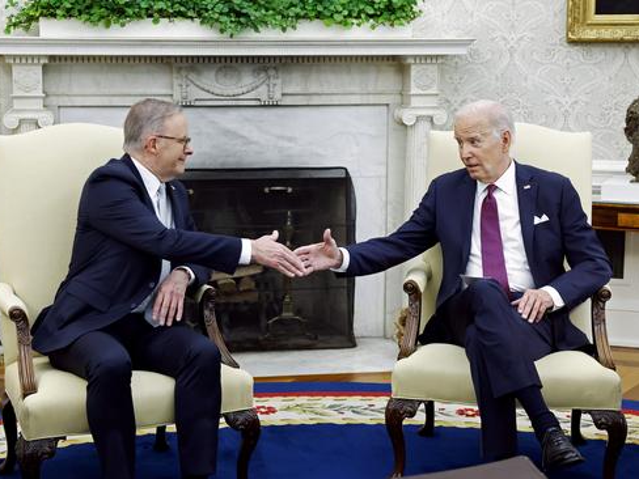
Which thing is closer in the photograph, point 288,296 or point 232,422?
point 232,422

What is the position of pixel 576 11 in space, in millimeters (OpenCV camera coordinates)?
(1333, -1184, 6325)

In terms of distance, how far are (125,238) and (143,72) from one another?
2.39 meters

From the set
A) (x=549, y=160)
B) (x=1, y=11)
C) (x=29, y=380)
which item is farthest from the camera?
(x=1, y=11)

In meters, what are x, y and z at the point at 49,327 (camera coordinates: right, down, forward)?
(-0.87, 0.28, 3.93)

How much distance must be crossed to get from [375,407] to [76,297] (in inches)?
65.1

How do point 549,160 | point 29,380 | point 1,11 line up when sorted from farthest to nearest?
1. point 1,11
2. point 549,160
3. point 29,380

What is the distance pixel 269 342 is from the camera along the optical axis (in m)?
6.32

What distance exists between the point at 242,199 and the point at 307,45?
0.86 metres

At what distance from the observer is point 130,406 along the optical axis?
366 centimetres

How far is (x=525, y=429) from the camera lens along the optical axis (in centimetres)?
478

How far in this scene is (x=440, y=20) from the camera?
648 centimetres

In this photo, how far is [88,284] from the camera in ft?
12.8

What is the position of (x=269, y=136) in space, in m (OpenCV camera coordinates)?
(-0.26, -0.53, 6.33)

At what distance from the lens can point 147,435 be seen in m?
4.75

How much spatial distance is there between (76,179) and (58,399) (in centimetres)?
91

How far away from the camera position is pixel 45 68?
6003 mm

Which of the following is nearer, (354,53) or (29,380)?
(29,380)

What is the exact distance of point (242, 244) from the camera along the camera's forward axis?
4.01 metres

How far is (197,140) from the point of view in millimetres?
6265

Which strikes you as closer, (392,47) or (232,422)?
(232,422)

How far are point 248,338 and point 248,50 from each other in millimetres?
1483

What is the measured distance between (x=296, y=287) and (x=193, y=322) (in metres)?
0.57
